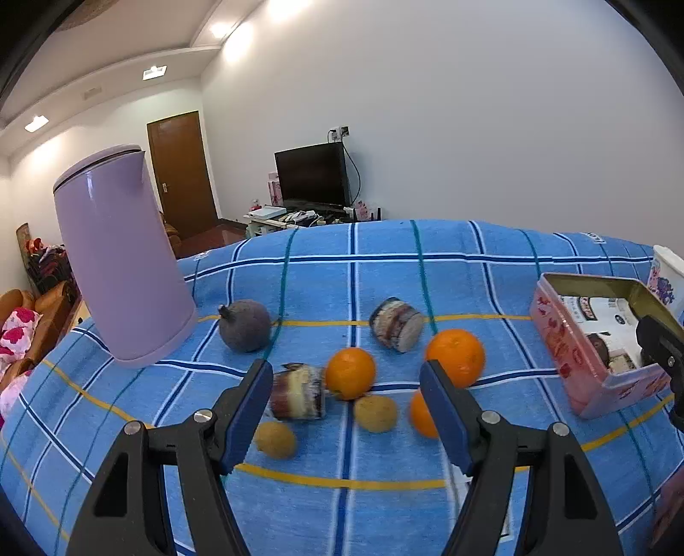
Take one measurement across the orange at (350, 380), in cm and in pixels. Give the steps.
Real span ≈ 3.8 cm
Opposite edges: (350, 347), (350, 399)
Span in pixels = 399 - 347 = 52 px
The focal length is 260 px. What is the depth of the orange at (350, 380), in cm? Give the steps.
Depth = focal length · real span / span in pixels = 260 · 3.8 / 52 = 19.0 cm
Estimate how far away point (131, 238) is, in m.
0.19
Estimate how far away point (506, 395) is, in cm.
15.9
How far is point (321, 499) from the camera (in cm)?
11.7
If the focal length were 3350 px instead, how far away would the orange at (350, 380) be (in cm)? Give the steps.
Depth = focal length · real span / span in pixels = 3350 · 3.8 / 52 = 244.8 cm
